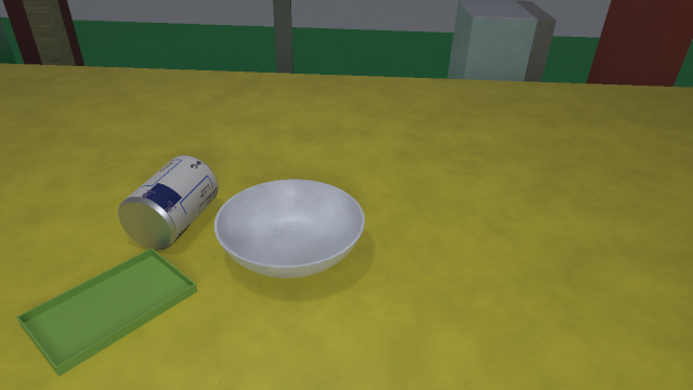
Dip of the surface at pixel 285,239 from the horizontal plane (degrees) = 0
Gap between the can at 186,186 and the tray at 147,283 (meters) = 0.006
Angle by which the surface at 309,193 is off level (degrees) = 62
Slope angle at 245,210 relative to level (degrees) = 56
